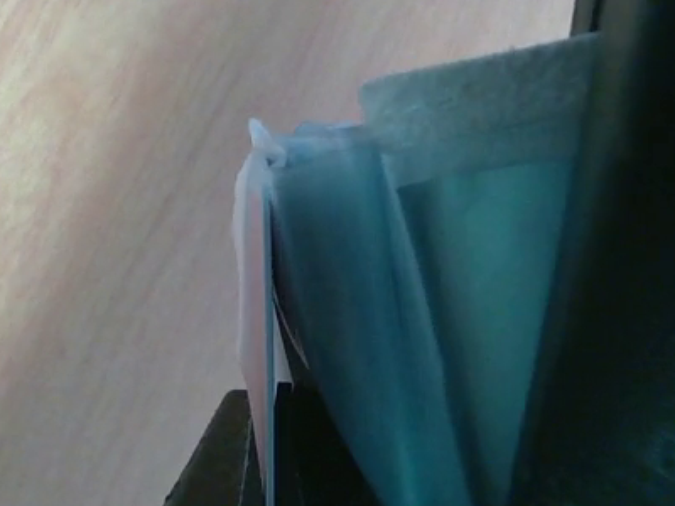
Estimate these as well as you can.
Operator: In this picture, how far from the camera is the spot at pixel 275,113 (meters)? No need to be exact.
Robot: 0.33 m.
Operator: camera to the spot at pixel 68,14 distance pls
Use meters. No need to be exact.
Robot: 0.24 m.
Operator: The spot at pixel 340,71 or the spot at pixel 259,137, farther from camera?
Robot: The spot at pixel 340,71.
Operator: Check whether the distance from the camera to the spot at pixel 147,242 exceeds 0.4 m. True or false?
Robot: False.
